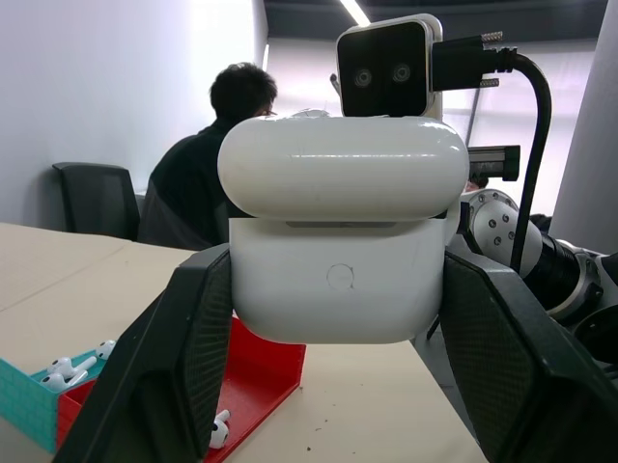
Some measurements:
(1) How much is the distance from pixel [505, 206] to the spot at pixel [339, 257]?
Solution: About 20.4 centimeters
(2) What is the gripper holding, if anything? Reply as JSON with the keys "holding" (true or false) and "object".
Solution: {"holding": true, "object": "white earbud case"}
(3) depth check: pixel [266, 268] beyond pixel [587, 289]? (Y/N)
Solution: N
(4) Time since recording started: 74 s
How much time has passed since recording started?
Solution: 74 seconds
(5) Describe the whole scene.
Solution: A black two-fingered gripper is in the foreground above a pale table with red and teal containers and small white earbuds. Behind it, a dark-haired person in dark clothing sits near a black chair, and part of a robot arm with a camera and a black cable is on the right. The room has pale walls and bright window coverings.
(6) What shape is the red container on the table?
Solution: It is an open-topped tray with straight edges and angled corners.
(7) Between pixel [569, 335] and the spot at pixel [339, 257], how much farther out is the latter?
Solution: About 2.4 centimeters
